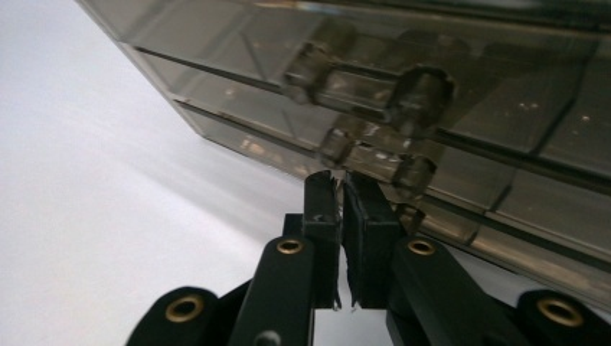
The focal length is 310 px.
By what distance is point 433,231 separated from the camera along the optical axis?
0.110 m

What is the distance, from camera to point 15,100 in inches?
10.35

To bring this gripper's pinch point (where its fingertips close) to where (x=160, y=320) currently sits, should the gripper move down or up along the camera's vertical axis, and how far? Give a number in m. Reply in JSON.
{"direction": "down", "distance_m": 0.017}

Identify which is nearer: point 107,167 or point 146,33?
point 146,33

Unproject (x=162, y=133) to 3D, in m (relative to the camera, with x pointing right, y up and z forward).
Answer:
(-0.090, 0.026, 0.198)

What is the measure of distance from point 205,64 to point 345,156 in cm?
6.0

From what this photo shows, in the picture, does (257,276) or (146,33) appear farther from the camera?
(146,33)

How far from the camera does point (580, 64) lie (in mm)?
46

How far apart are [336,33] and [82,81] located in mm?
265

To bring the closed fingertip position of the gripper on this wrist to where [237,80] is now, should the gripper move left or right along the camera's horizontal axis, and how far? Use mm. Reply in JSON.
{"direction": "left", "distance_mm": 31}

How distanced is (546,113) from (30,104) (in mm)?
335

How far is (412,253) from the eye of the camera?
2.65 inches

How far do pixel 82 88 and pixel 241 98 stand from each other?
203 millimetres

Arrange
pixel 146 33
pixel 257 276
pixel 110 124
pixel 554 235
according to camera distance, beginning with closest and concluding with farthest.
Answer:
pixel 257 276, pixel 554 235, pixel 146 33, pixel 110 124

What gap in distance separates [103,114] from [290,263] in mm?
221

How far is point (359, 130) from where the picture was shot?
7.6 cm

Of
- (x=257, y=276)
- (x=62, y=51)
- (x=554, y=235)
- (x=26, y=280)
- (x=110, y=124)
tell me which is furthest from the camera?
(x=62, y=51)

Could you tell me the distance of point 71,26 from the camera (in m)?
0.297

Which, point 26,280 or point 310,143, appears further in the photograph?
point 26,280

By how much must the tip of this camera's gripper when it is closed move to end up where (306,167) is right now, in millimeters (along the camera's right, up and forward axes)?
(-8, 11, 22)

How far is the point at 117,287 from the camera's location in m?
0.157

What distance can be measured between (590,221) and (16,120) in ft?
1.149

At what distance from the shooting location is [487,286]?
116mm

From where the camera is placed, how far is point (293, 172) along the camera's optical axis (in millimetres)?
153

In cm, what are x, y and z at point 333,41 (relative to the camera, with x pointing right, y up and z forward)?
(0.6, 2.8, 6.5)

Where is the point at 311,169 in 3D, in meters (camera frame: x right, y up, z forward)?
(0.003, 0.002, 0.128)

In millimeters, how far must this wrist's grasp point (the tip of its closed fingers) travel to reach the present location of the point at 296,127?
28
